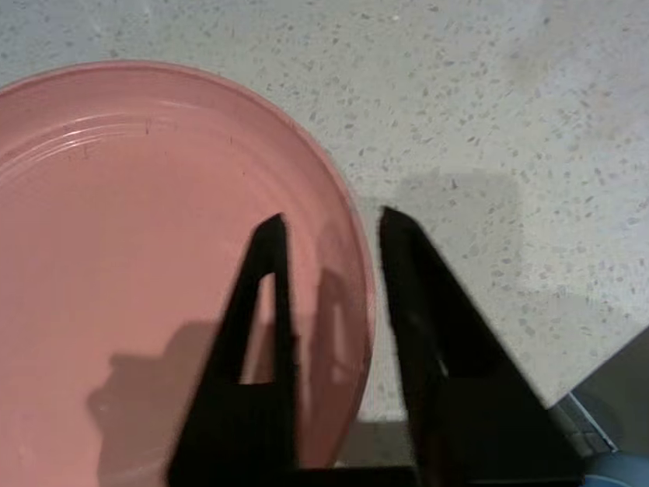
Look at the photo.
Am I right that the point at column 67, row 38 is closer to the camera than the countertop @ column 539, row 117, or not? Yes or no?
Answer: no
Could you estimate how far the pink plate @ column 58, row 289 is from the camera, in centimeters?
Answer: 20.0 centimeters
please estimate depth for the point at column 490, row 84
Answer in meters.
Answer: 0.241 meters
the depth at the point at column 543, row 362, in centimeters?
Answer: 19.8 centimeters
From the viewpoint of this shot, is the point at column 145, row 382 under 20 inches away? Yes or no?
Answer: yes
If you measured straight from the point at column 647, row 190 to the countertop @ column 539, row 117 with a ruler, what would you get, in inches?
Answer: 2.1 inches
